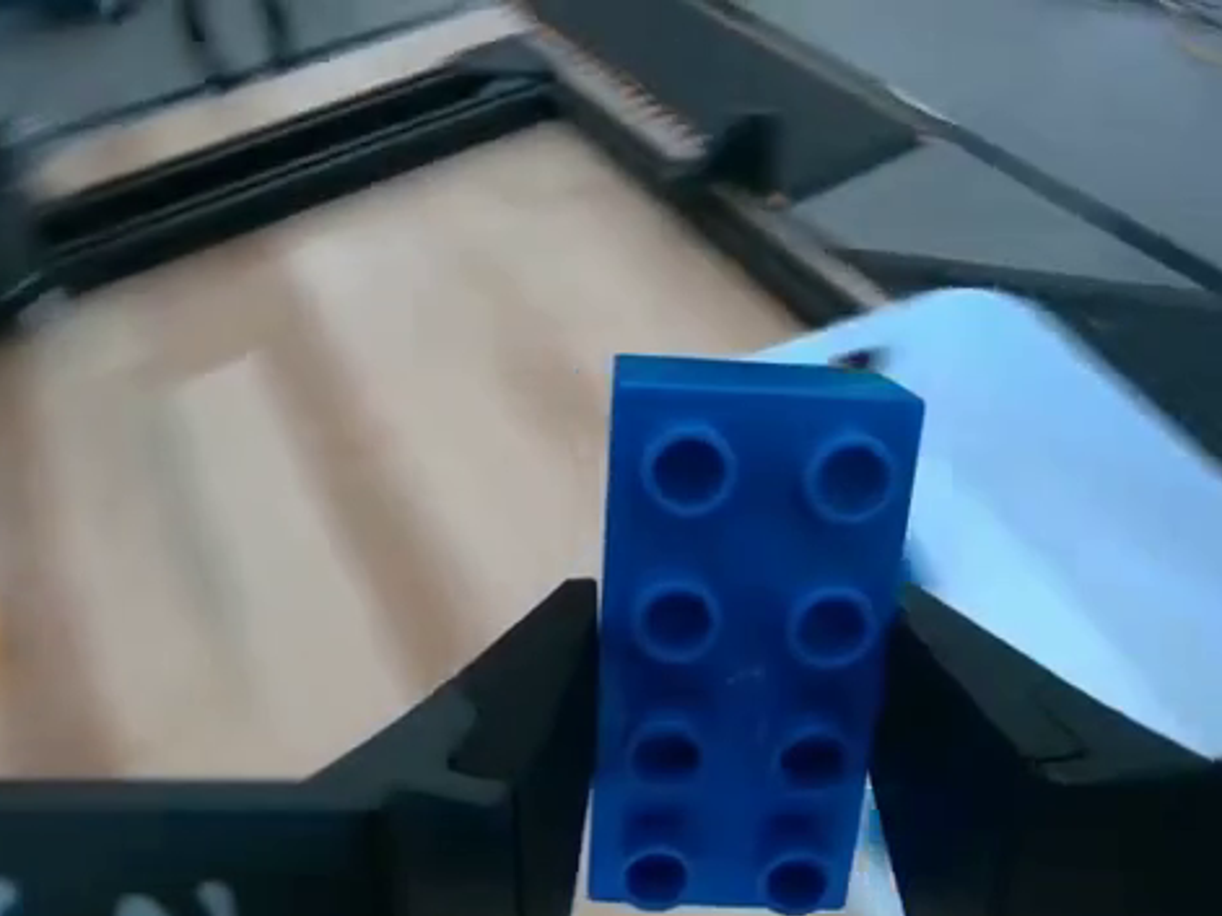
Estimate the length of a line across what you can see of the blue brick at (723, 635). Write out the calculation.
Real size ≈ 2.9 cm
Endpoints: (602, 629), (881, 645)
Size in the image = √((881 − 602)² + (645 − 629)²) = 279 px
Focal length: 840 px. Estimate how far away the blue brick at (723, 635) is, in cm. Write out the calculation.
Distance from the camera = focal length × real size / size in the image = 840 × 2.9 / 279 = 8.7 cm
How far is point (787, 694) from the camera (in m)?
0.088
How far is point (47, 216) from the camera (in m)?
0.452
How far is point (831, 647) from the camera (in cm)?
8.6
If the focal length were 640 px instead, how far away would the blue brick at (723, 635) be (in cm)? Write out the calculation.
Distance from the camera = focal length × real size / size in the image = 640 × 2.9 / 279 = 6.7 cm
